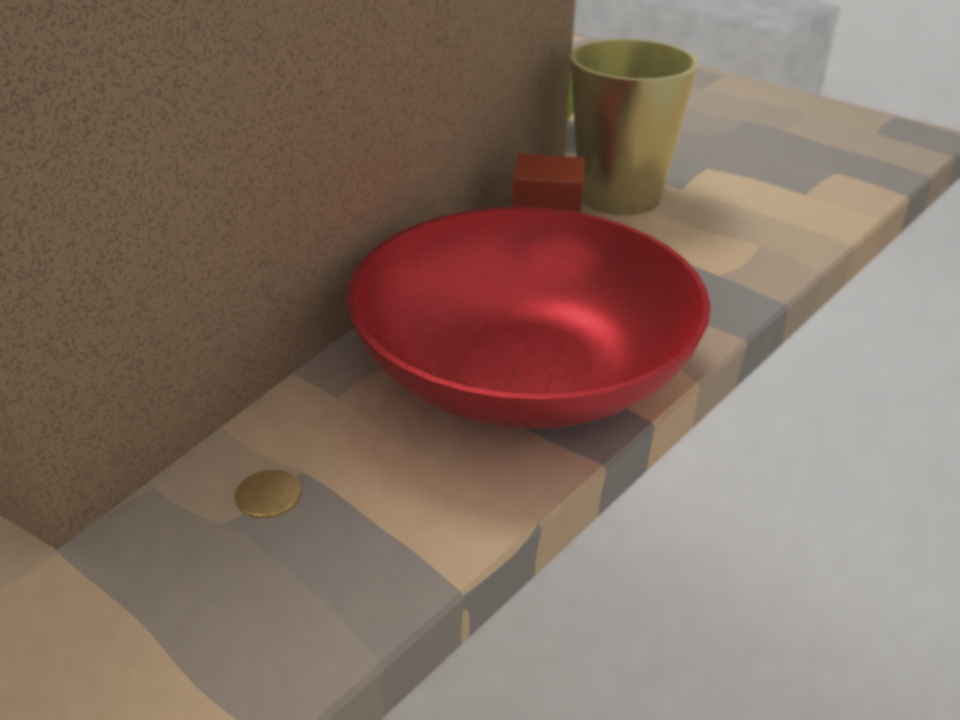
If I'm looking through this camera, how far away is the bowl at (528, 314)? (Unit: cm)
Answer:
approximately 48.0 centimeters
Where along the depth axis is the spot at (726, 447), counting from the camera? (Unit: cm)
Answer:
approximately 168.5 centimeters
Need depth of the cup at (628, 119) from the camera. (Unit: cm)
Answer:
approximately 53.5 centimeters
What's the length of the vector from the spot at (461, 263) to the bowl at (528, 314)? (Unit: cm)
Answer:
approximately 4.3 centimeters
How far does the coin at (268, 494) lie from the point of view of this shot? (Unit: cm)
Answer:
approximately 37.6 centimeters
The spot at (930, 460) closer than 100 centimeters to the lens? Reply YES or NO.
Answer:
NO
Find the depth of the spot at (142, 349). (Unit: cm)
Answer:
approximately 35.8 centimeters
